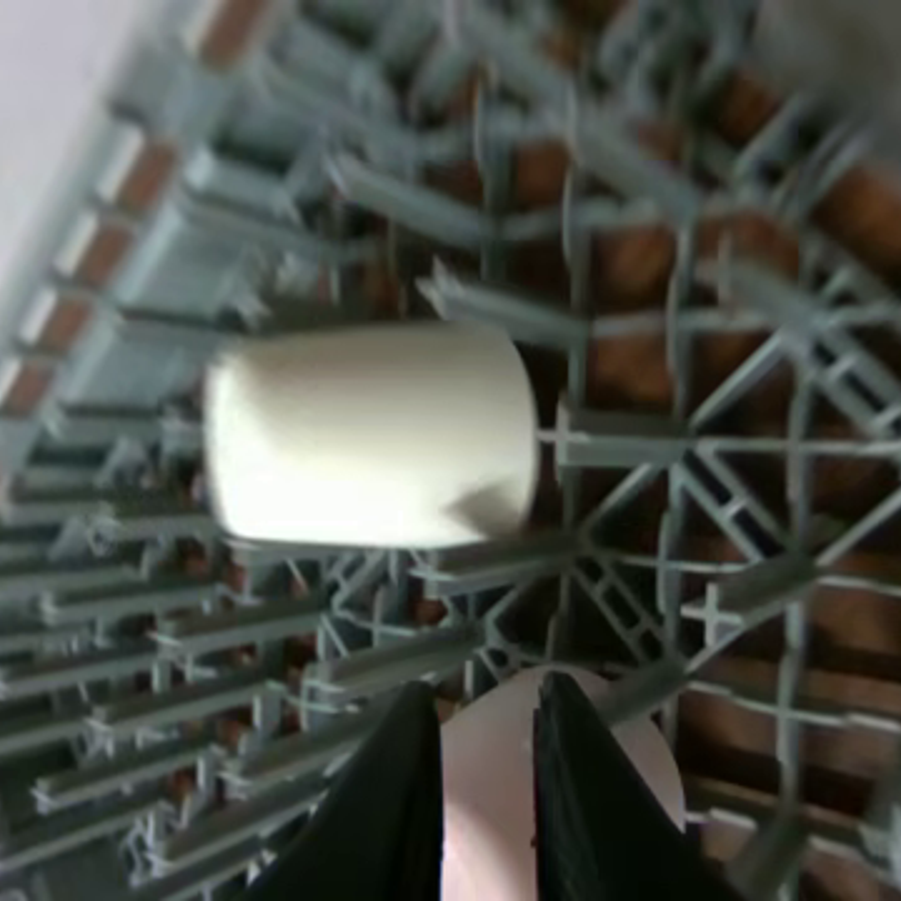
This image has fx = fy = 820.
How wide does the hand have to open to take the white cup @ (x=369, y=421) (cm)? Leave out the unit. 6.2
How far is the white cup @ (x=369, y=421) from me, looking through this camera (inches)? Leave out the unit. 8.6
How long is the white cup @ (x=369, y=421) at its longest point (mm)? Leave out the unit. 93
